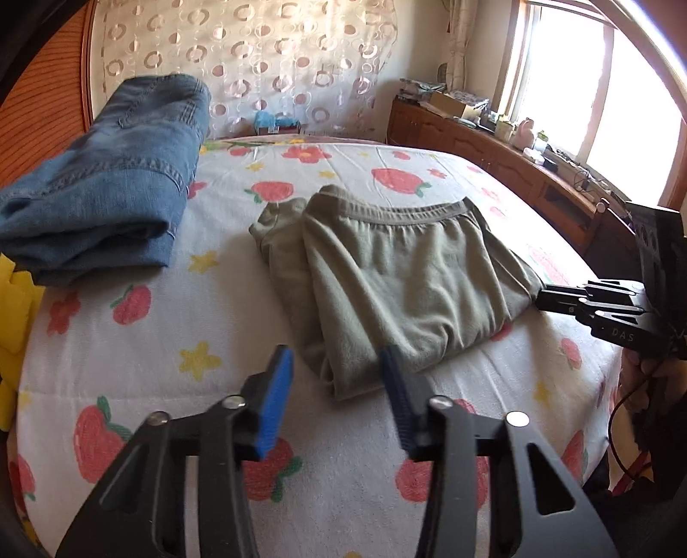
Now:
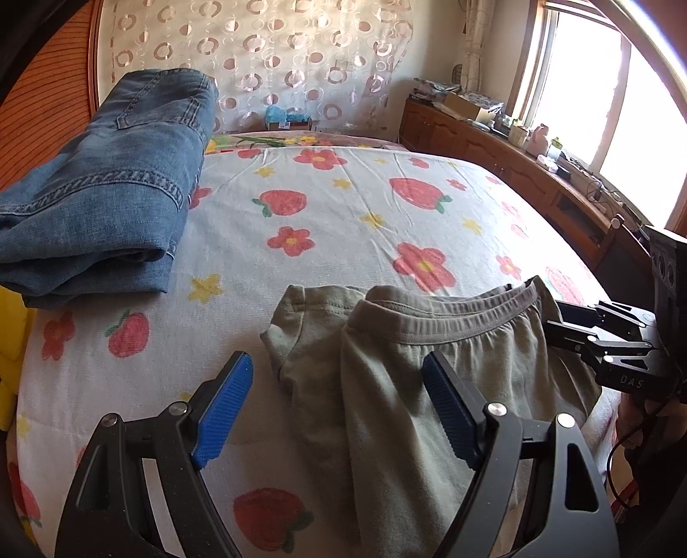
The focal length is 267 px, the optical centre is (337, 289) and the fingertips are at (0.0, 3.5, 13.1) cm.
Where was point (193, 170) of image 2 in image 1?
[192, 161]
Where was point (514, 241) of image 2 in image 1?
[493, 221]
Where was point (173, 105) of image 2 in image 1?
[171, 107]
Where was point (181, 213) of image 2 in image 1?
[182, 197]
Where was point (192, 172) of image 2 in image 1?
[191, 163]
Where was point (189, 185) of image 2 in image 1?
[188, 174]
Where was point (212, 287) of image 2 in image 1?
[209, 261]
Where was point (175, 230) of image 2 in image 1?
[177, 211]
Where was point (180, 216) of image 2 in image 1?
[181, 199]
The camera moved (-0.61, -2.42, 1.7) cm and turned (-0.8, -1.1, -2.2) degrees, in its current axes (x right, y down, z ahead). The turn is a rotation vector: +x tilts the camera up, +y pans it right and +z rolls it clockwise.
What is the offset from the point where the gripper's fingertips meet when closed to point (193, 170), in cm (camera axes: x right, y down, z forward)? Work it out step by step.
Match in image 1: (192, 161)
Lens distortion: too large to triangulate
Depth by eye ≈ 15.6 cm
Right of the camera ≈ -10.2 cm
Down from the camera ≈ -8.5 cm
Offset = (right, down, depth) − fingertips = (-10.2, -8.5, 15.6) − (0.0, 3.5, 13.1) = (-10.2, -12.0, 2.5) cm
If I closed now, would that point be between the fingertips? no
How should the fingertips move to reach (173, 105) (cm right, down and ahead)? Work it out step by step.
Match in image 1: (171, 107)
Lens distortion: too large to triangulate
Depth by eye ≈ 15.4 cm
Right of the camera ≈ -14.0 cm
Down from the camera ≈ -15.7 cm
Offset = (right, down, depth) − fingertips = (-14.0, -15.7, 15.4) − (0.0, 3.5, 13.1) = (-14.0, -19.2, 2.3) cm
If I closed now, would that point be between the fingertips? no
